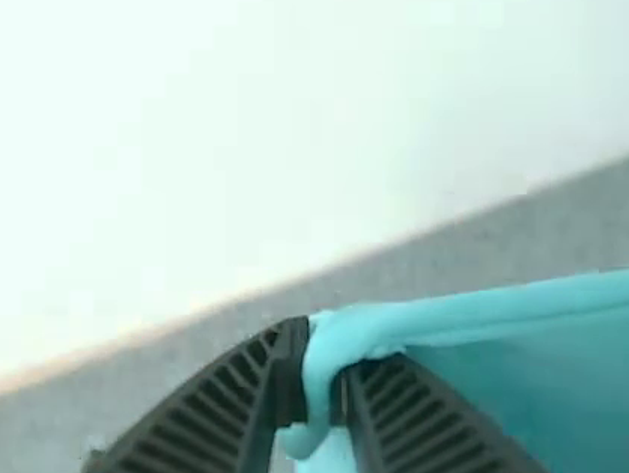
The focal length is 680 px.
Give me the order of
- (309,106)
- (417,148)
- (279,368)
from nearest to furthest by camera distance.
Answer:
(279,368) → (309,106) → (417,148)

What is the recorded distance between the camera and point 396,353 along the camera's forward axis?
0.120 m

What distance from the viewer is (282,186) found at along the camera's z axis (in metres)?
0.543

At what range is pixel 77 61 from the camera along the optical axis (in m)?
0.446

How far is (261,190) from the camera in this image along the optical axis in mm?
541

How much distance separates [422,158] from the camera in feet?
1.808

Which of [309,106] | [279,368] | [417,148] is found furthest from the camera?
[417,148]

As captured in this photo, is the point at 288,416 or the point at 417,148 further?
the point at 417,148

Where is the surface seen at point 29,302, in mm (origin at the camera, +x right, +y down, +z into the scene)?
(-230, 53, 568)

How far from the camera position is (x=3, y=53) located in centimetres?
43.4

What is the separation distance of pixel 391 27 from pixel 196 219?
21.3 centimetres

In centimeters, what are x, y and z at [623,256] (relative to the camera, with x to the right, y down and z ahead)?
(23.7, 1.6, 51.0)

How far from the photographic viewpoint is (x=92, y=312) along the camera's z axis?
58.8cm

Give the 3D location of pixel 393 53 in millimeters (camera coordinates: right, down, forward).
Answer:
(57, -132, 486)

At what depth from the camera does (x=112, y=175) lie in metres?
0.508

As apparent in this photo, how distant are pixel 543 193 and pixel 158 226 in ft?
1.074

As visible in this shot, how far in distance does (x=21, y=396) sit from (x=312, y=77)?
0.380 metres

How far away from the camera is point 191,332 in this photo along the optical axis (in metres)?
0.601

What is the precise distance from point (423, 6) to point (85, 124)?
0.812ft

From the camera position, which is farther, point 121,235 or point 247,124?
point 121,235

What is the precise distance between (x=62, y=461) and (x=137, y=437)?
0.504 metres

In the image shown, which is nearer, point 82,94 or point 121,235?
point 82,94

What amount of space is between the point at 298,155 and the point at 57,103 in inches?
6.79
